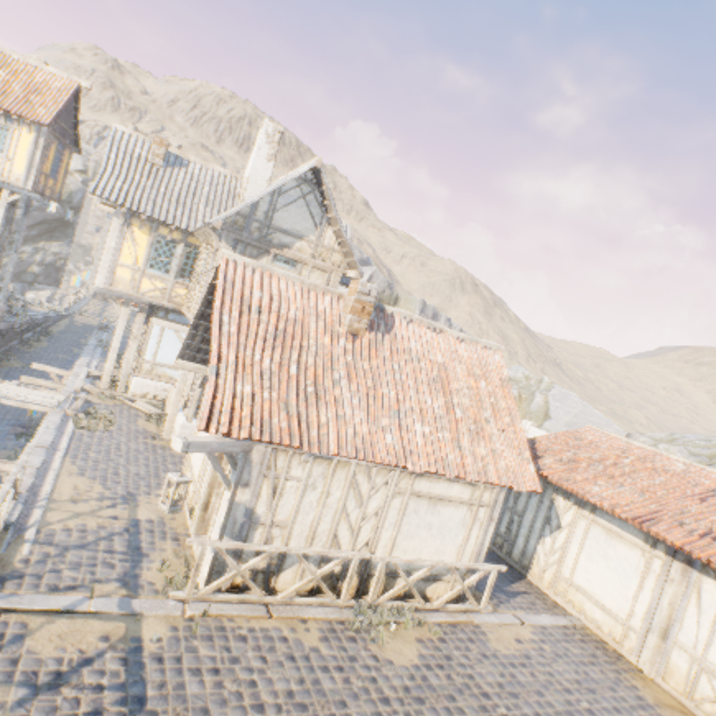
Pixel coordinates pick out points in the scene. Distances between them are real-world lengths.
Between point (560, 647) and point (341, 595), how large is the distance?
512cm

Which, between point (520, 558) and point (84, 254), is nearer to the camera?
point (520, 558)

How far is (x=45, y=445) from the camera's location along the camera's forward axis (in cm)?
1384

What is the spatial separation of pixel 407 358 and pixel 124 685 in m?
8.07

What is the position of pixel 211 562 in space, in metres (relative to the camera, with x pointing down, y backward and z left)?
(3.59, -9.31, 2.53)

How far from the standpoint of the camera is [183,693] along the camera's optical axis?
7044 millimetres

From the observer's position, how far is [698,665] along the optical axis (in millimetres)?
10084

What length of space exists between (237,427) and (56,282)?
58.8 m

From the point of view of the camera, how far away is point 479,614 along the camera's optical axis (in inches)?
452

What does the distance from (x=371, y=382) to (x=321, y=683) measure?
5572 millimetres

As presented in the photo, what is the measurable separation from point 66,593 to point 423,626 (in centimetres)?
644

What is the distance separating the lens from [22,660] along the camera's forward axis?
6.89 meters

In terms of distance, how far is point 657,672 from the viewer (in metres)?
10.7

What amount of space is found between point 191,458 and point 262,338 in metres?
5.18

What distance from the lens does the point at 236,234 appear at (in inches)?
657

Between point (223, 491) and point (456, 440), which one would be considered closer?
point (223, 491)

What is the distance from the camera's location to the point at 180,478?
26.6 ft

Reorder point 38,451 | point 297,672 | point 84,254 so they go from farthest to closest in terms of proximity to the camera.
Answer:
point 84,254
point 38,451
point 297,672

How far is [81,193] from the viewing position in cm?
5835

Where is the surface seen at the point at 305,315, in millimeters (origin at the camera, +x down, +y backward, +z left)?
(-908, -11548, 1108)

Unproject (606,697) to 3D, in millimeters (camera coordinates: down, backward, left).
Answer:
(6513, -9712, -4782)

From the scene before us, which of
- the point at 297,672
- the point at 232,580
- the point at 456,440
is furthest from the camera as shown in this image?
the point at 456,440

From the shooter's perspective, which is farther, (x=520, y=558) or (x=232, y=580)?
(x=520, y=558)
